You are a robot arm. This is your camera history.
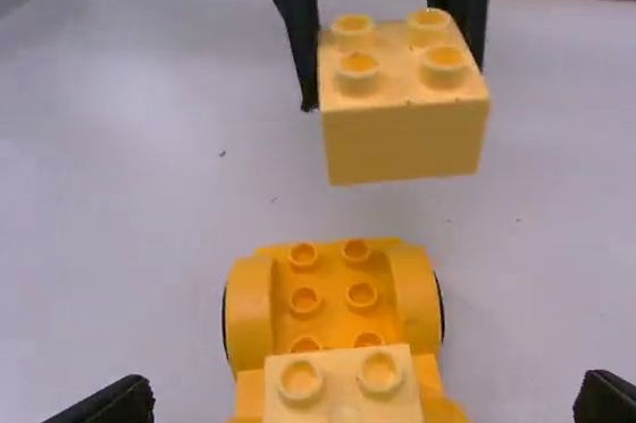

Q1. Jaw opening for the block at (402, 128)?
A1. Approx. 1.2 inches

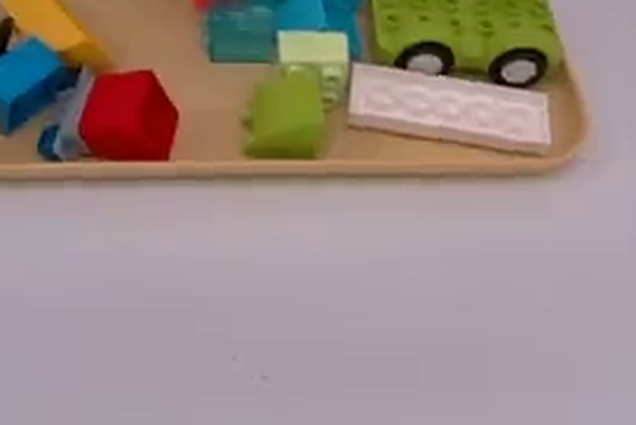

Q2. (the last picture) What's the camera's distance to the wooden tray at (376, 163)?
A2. Approx. 16.4 inches

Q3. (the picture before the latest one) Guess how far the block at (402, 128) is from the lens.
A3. Approx. 3.4 inches

